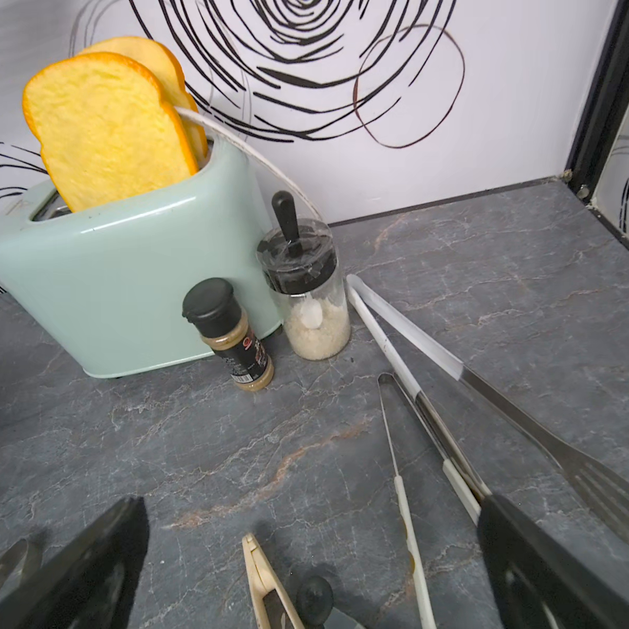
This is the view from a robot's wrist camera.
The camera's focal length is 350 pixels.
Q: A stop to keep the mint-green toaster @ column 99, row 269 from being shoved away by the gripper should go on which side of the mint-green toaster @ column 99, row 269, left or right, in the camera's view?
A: Left.
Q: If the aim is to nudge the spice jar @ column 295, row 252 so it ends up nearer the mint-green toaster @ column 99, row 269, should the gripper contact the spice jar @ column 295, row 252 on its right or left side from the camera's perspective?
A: Right.
